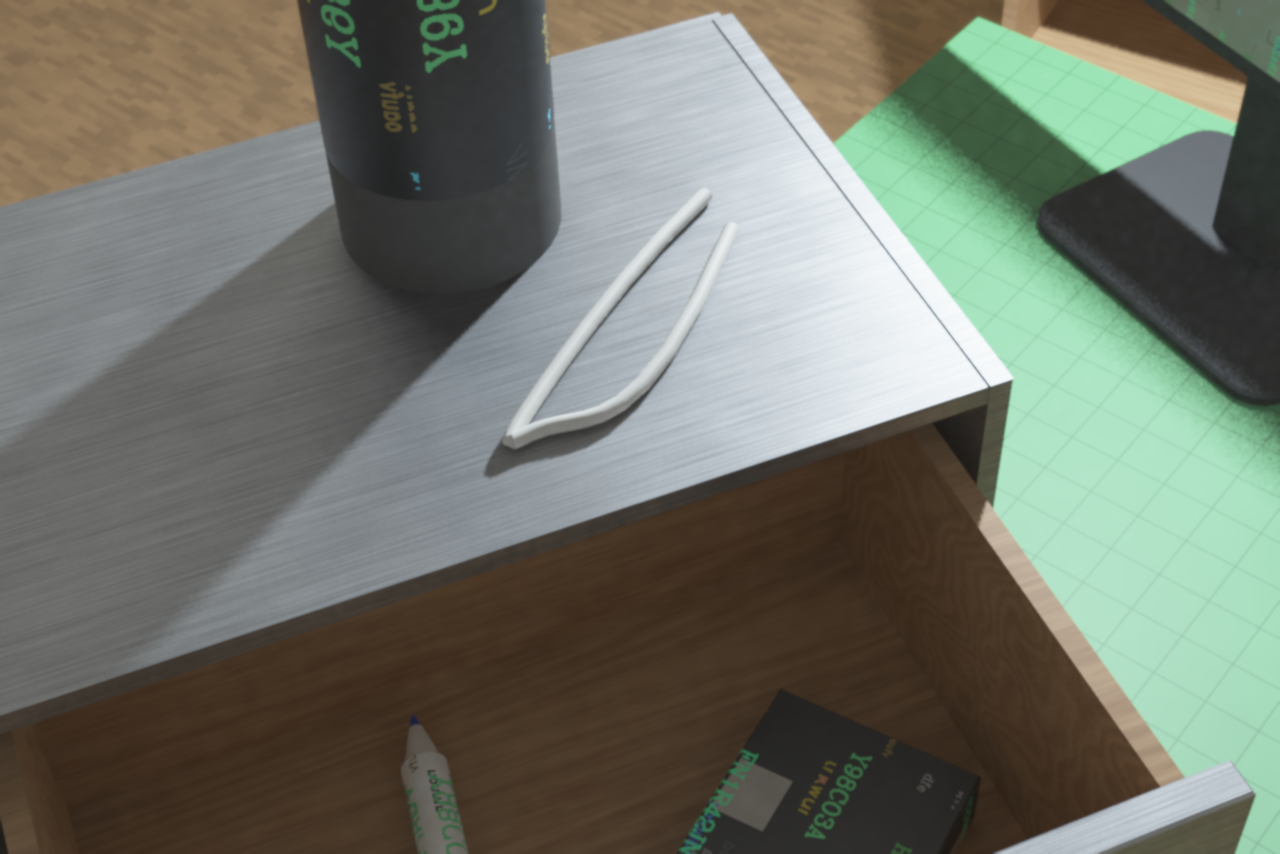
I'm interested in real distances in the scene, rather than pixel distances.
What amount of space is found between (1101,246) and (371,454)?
0.791 metres

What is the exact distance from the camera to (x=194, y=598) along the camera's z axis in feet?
1.870

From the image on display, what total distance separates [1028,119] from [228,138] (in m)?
1.288

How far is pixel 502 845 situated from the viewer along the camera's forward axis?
67.0 cm

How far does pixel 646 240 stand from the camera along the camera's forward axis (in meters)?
0.669

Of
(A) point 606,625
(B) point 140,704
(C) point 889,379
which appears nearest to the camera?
(C) point 889,379

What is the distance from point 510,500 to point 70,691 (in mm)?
136

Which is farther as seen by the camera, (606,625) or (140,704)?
(606,625)

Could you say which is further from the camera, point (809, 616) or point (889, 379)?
point (809, 616)

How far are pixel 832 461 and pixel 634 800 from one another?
0.142m

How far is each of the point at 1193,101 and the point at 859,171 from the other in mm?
573

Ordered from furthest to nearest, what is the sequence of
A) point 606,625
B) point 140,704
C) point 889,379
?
point 606,625, point 140,704, point 889,379

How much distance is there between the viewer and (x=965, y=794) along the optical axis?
64.8cm

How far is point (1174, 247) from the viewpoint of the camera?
50.57 inches

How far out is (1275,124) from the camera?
1.205m

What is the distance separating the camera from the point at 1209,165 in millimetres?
1339

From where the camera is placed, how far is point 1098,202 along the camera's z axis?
1317mm

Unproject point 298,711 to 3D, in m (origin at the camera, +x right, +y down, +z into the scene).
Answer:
(-0.120, 0.100, 0.699)

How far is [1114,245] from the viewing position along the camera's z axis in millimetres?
1288

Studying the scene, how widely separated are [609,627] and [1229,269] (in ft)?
2.248

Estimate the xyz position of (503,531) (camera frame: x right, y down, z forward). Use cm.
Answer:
(-4.0, 3.1, 58.4)

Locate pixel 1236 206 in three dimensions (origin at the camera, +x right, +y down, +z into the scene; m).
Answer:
(0.381, -0.141, 1.268)

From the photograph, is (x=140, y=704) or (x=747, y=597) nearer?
(x=140, y=704)
